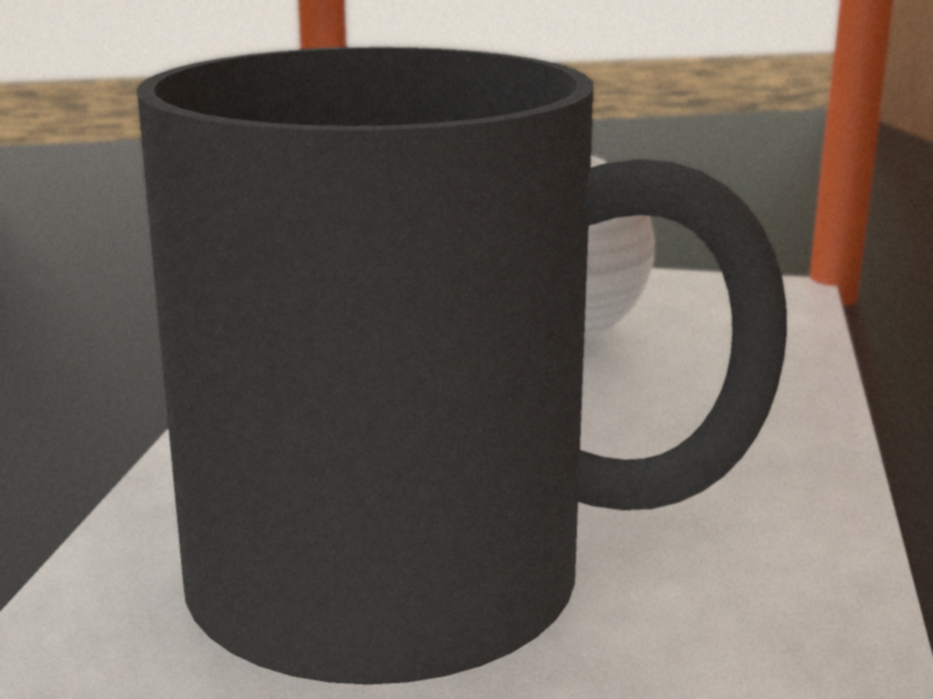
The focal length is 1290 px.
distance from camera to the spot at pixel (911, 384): 372 millimetres
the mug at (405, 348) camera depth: 207 millimetres
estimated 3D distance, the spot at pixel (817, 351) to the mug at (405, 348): 204 millimetres
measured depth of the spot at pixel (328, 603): 225 millimetres
